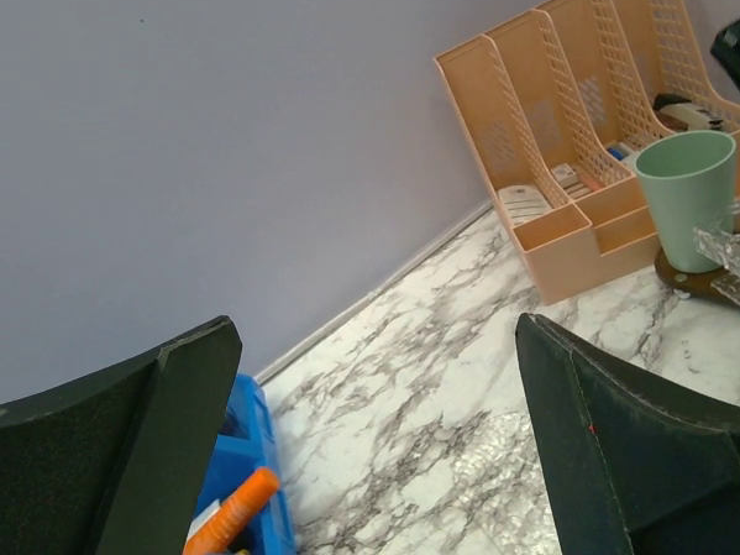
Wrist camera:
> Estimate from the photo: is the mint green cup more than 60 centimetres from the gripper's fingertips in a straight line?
No
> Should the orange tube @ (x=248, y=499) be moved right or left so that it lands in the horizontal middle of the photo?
Right
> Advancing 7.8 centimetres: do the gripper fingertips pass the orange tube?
Yes
